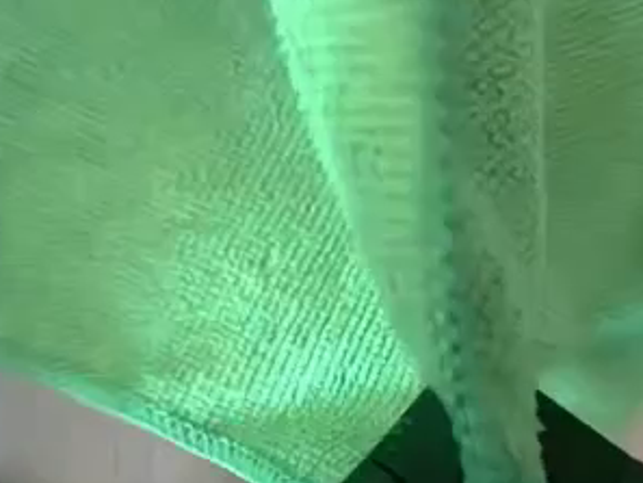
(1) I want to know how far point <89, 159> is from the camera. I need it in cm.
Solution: 13.7 centimetres
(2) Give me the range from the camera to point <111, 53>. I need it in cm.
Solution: 13.4 centimetres
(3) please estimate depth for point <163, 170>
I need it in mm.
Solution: 139 millimetres
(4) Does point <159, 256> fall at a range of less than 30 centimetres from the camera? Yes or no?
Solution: Yes
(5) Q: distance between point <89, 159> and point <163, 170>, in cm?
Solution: 1.3 centimetres
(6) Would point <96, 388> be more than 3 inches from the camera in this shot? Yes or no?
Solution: Yes
